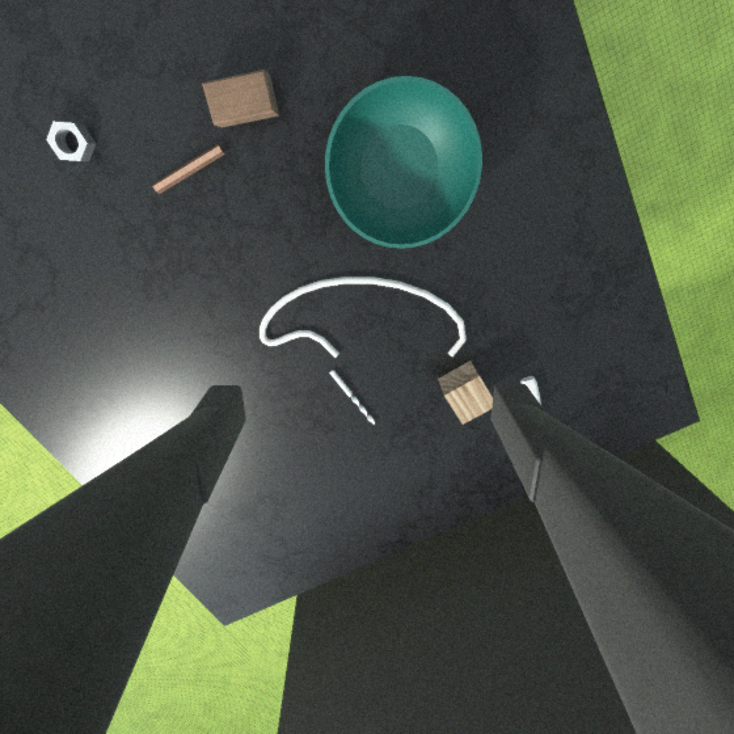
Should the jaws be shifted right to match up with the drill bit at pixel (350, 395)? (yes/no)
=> no
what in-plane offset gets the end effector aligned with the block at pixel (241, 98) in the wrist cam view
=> left 89 millimetres and up 98 millimetres
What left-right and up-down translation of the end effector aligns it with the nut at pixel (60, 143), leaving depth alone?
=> left 233 millimetres and up 70 millimetres
